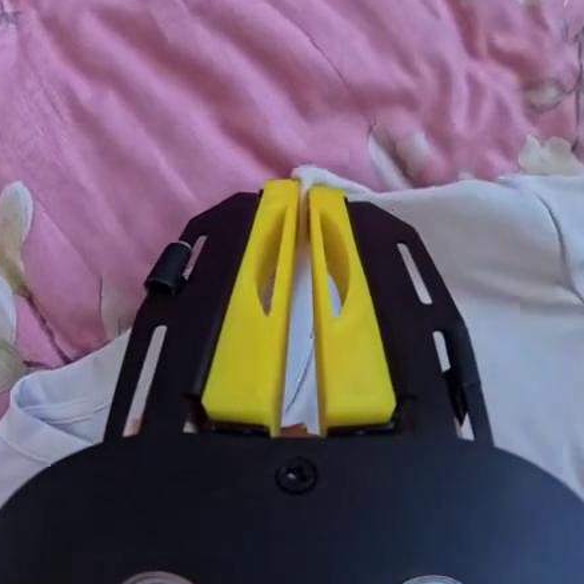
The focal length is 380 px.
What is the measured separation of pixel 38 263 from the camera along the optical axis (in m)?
0.212

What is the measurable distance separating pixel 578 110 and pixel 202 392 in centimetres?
31.2

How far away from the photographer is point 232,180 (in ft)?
0.676

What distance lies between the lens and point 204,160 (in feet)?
0.664

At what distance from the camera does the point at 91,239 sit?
8.24 inches

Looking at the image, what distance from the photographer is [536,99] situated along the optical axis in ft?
0.691

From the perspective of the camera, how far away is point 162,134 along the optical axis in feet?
0.646

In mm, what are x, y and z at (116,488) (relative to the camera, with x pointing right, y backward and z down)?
(-27, -55, 33)

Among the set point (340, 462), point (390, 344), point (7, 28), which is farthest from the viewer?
point (7, 28)

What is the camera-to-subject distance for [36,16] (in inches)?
7.25

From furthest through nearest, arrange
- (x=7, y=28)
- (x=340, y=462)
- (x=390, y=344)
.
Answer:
1. (x=7, y=28)
2. (x=390, y=344)
3. (x=340, y=462)

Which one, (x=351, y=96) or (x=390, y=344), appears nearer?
(x=390, y=344)

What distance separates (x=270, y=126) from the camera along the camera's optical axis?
0.202 metres

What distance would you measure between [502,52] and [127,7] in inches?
10.36

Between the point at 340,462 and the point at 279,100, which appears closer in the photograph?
the point at 340,462

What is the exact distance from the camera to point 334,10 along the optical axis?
186mm

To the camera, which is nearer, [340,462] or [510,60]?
[340,462]

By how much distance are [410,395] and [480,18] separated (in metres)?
0.262

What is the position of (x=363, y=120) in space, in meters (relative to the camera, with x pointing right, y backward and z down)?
(0.043, -0.207, -0.102)

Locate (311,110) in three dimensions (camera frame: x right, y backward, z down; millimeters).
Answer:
(11, -203, -106)

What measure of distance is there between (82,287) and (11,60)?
0.540 ft

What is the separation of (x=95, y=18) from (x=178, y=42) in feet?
0.221

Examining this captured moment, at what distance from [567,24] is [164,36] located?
30.6 cm
